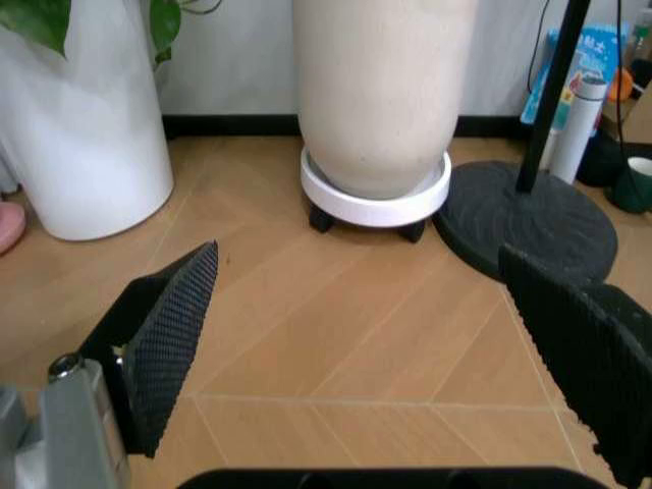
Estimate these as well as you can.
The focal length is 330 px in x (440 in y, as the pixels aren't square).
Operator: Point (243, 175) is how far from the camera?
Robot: Approx. 40.9 inches.
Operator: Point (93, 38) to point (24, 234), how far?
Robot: Approx. 18.5 inches.
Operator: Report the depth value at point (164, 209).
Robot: Approx. 36.5 inches.
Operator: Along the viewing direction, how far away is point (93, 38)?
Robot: Approx. 26.4 inches.
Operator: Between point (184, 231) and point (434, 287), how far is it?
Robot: Approx. 24.7 inches.
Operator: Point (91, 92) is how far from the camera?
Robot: Approx. 27.6 inches.
